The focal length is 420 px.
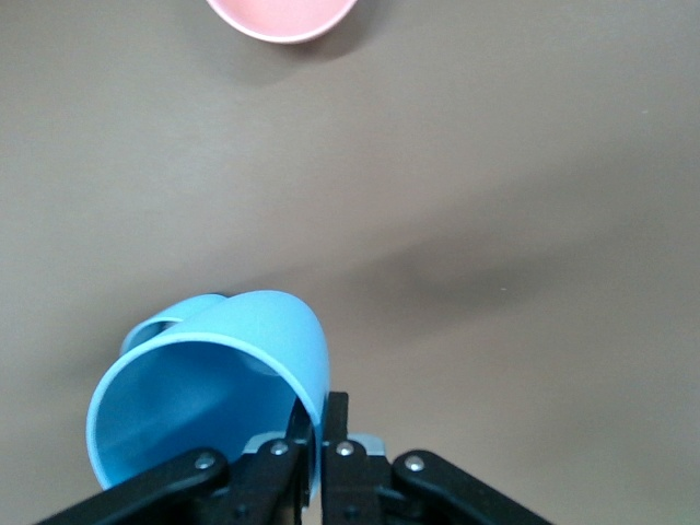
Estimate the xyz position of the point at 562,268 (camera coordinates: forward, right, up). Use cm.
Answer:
(41.4, 20.7, -0.4)

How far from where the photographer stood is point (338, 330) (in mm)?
432

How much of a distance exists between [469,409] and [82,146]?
0.467 metres

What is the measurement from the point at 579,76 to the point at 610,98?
3.6cm

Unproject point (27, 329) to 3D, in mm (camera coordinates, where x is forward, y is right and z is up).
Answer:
(437, -339, -68)

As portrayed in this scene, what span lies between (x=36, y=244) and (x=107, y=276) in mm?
75

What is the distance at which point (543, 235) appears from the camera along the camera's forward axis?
0.408 metres

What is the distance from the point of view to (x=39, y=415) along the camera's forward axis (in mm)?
459

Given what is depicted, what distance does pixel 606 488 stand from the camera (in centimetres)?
47.0

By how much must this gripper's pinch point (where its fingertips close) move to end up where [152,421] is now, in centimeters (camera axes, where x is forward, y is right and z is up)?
(0.4, -6.9, -0.3)

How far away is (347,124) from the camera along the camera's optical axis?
38.7 cm

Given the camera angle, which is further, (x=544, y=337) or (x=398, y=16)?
(x=544, y=337)

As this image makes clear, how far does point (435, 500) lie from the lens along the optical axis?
0.318 feet

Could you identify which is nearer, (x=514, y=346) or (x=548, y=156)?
(x=548, y=156)

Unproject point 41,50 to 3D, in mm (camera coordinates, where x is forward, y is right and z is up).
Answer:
(377, -280, 192)

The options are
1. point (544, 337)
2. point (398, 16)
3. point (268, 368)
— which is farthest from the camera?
point (544, 337)

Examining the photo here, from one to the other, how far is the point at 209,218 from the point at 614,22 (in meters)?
0.404

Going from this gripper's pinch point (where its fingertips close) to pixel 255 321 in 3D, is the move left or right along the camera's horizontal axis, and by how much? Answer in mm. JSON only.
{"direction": "left", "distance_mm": 25}

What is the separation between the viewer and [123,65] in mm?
379

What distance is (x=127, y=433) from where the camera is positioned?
0.153 m

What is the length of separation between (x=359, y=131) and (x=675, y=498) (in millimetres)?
530

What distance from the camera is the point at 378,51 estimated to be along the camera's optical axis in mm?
373

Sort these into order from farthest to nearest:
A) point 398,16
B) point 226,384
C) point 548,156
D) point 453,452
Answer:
1. point 453,452
2. point 548,156
3. point 398,16
4. point 226,384

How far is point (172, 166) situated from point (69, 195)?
107 mm

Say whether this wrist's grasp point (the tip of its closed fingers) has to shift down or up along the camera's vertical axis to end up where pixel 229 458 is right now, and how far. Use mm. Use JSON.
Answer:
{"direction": "down", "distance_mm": 25}

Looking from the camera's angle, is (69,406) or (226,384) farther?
(69,406)

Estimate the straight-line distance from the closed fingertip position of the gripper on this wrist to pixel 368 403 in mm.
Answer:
301
